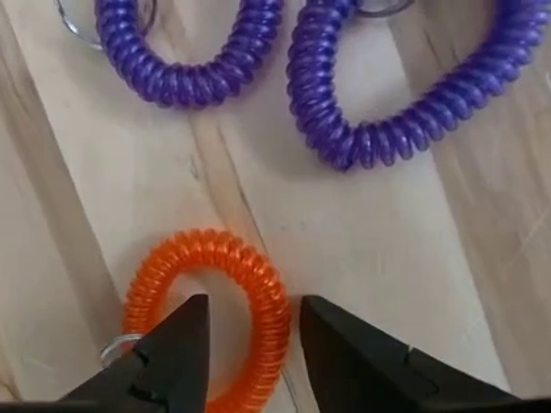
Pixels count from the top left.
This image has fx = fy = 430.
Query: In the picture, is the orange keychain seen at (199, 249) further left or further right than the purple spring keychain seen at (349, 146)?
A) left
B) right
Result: A
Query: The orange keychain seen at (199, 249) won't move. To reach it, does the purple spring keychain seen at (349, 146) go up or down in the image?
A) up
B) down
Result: B
